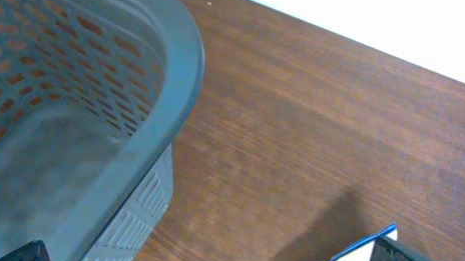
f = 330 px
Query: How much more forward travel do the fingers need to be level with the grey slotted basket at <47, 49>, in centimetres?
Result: Approx. 27.9 centimetres.
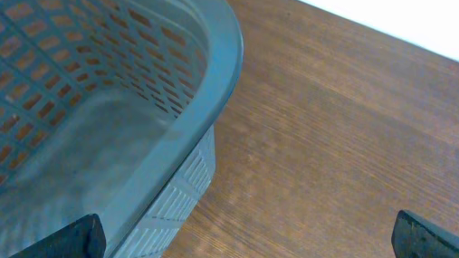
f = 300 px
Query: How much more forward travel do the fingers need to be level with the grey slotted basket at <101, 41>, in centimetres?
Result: Approx. 28.1 centimetres.
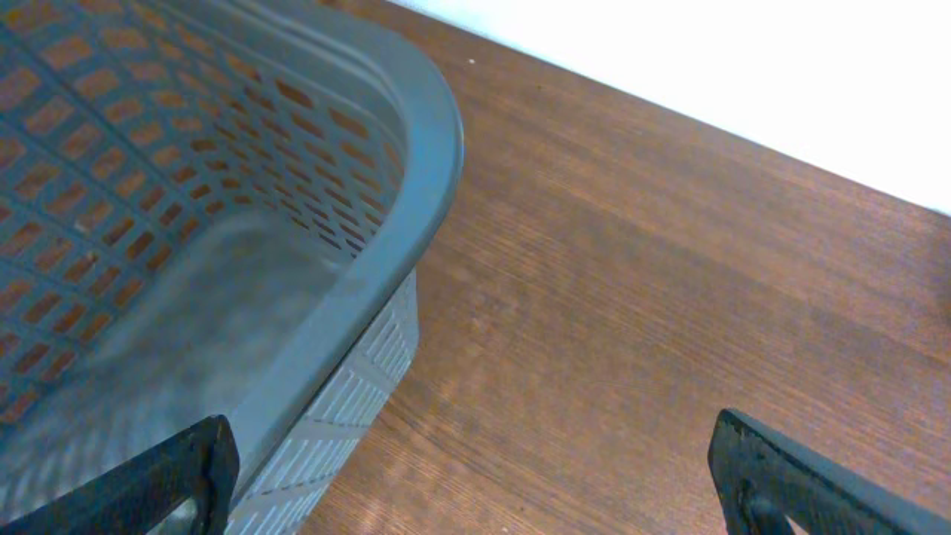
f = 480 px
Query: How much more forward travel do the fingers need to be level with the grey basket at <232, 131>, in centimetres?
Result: Approx. 28.0 centimetres.
